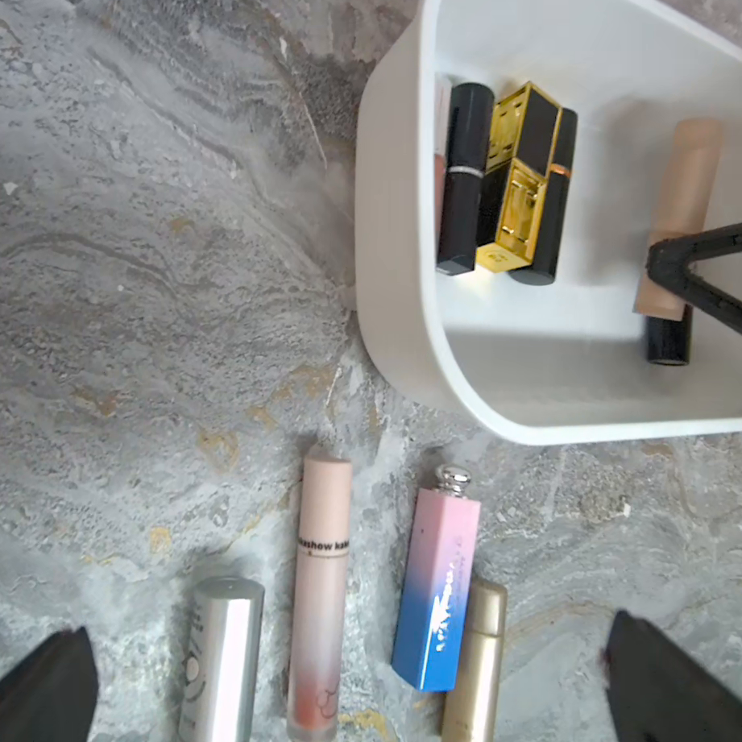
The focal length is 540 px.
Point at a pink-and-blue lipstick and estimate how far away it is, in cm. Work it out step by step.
Location: (435, 590)
Edges: (404, 575), (470, 585)
Apparent span = sqrt((470 - 404)^2 + (585 - 575)^2) = 67 px
Actual span: about 2.6 cm
Depth = focal length * actual span / apparent span = 540 * 2.6 / 67 = 21.0 cm
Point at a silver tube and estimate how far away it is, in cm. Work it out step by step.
Location: (217, 682)
Edges: (183, 690), (254, 699)
Apparent span = sqrt((254 - 183)^2 + (699 - 690)^2) = 72 px
Actual span: about 2.2 cm
Depth = focal length * actual span / apparent span = 540 * 2.2 / 72 = 16.5 cm
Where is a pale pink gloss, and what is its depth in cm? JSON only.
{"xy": [321, 597], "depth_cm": 19.1}
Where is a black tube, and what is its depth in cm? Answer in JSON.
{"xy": [669, 337], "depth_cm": 29.0}
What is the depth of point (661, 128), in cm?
28.8
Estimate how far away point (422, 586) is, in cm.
21.4
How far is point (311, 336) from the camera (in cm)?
21.0
